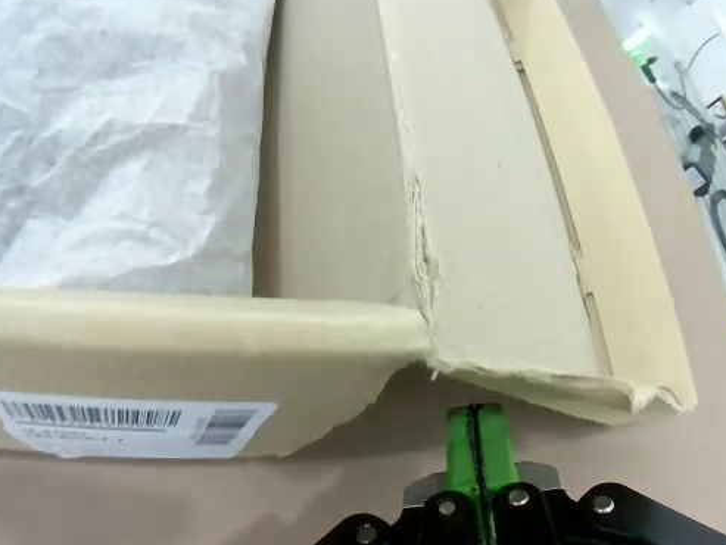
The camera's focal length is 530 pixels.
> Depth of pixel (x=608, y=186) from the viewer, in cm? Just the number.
27.7
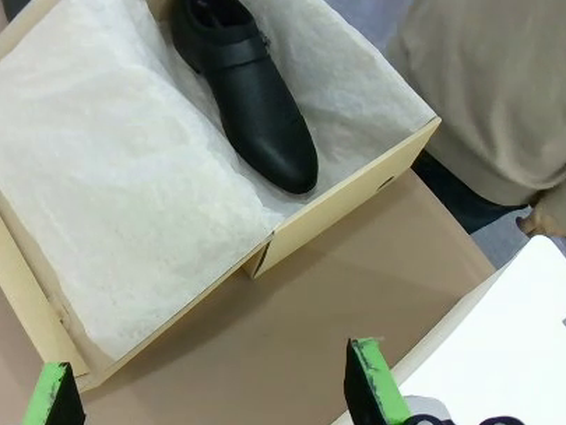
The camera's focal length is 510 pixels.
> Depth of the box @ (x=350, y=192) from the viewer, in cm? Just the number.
44.1
